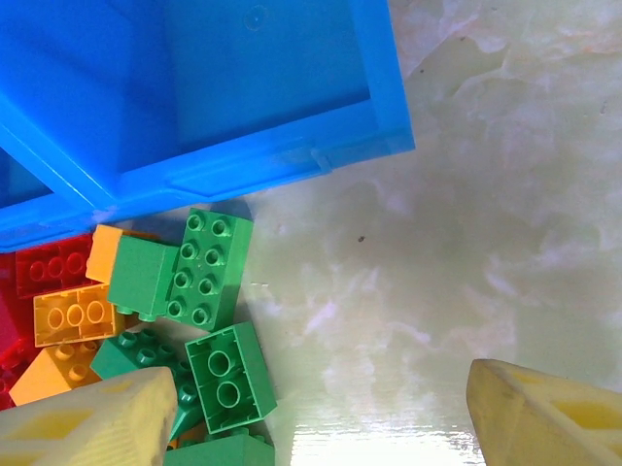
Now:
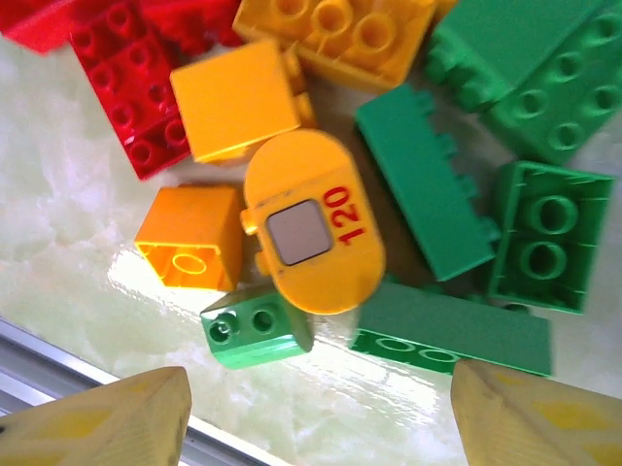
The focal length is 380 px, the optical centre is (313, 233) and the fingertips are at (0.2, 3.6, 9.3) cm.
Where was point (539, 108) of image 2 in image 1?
[181, 307]
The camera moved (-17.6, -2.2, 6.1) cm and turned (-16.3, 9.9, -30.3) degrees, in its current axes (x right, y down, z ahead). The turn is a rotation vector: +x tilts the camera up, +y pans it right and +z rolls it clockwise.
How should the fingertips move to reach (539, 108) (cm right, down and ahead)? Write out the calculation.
Same point in image 1: (181, 307)
Lens distortion: small
Corrected for the turn = (181, 307) rotated by (16.3, -9.9, 30.3) degrees = (110, 102)
Parallax in x = 110 - 539 = -429 px
Pixels from centre = 110 - 313 = -203 px
Depth = (focal length * move right - pixels from centre * move ahead) / parallax = (380 * (-17.6) - (-203) * 6.1) / (-429) = (-6688 - (-1238.3)) / (-429) = -5449.7 / (-429) = 12.7 cm
Right of the camera ~ 7.7 cm
Down from the camera ~ -4.3 cm
From the fingertips = (right, down, depth) - fingertips = (7.7, -4.3, 12.7) - (0.2, 3.6, 9.3) = (7.5, -7.9, 3.4) cm
Would the fingertips close on that exact spot? no
